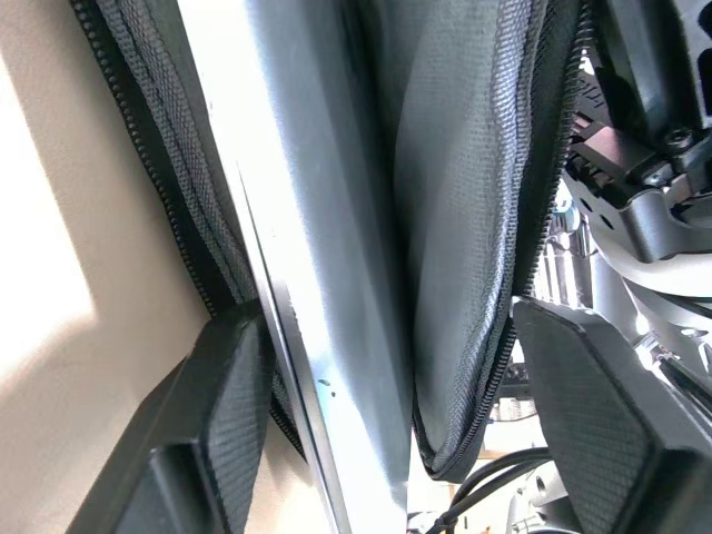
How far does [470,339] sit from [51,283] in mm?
85

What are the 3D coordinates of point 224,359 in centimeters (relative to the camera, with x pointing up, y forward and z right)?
(-1.5, 7.0, -2.1)

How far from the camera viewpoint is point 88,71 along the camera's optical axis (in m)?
0.084

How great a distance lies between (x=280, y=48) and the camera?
0.255 ft

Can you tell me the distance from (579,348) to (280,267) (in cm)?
5.3

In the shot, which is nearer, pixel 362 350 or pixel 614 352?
pixel 614 352

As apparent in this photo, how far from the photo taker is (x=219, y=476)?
0.065 meters

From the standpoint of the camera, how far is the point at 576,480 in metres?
0.076

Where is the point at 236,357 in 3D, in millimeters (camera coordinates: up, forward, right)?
(-15, 71, -19)

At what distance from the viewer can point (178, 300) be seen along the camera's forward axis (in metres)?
0.101

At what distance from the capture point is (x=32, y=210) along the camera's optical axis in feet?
0.238

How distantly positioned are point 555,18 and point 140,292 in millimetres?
92

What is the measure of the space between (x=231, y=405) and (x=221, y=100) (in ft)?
0.152

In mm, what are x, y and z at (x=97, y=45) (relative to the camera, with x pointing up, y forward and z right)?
(39, 76, -46)

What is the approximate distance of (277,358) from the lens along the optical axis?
8.6 centimetres

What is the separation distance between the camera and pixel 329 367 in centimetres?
8.8

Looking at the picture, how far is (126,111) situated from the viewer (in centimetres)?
8.2

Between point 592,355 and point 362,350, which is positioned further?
point 362,350

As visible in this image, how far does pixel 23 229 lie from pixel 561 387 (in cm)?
9.8

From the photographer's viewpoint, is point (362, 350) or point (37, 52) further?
point (362, 350)

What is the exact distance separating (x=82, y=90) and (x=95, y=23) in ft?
0.044
